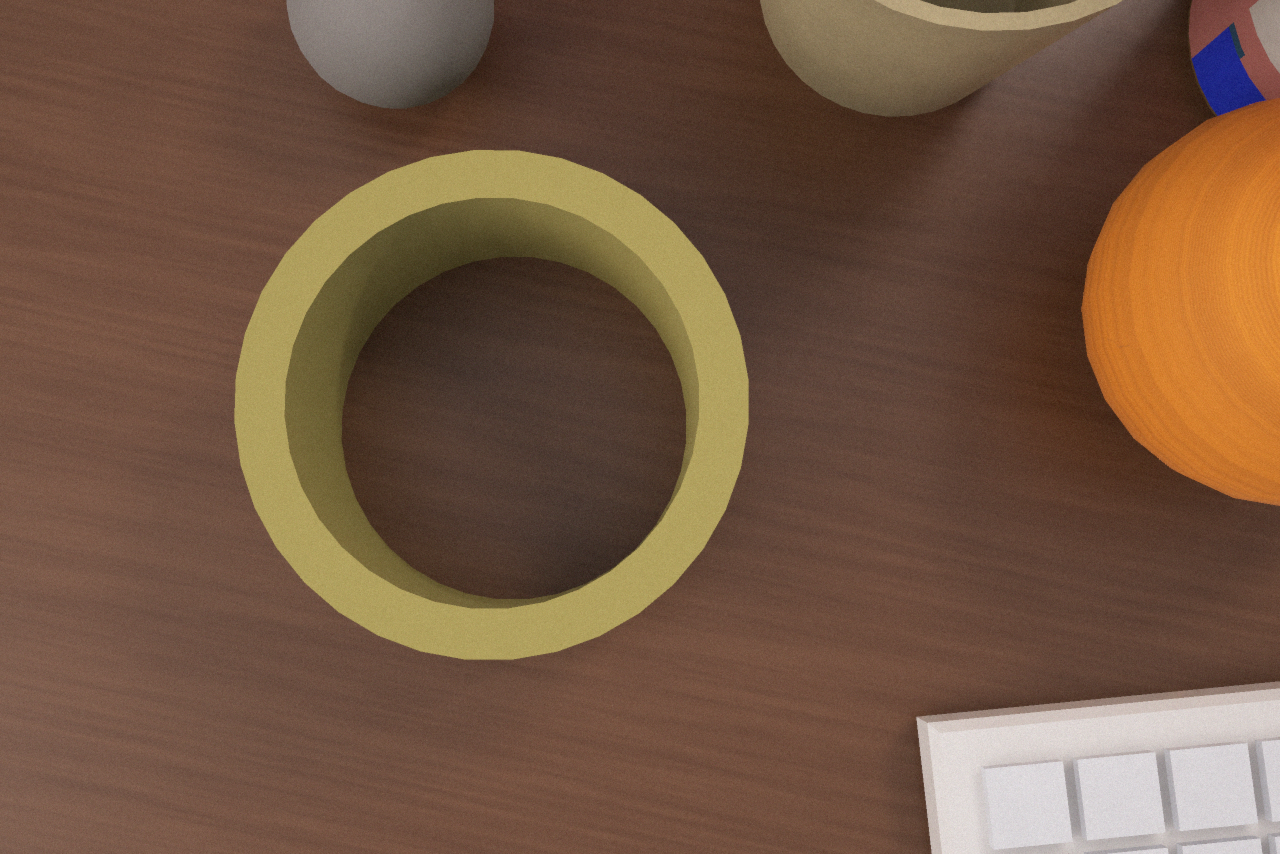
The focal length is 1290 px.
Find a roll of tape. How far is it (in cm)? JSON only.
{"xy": [378, 272], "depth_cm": 25.9}
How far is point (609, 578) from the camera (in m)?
0.234
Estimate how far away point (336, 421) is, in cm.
27.8
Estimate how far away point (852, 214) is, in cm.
29.0
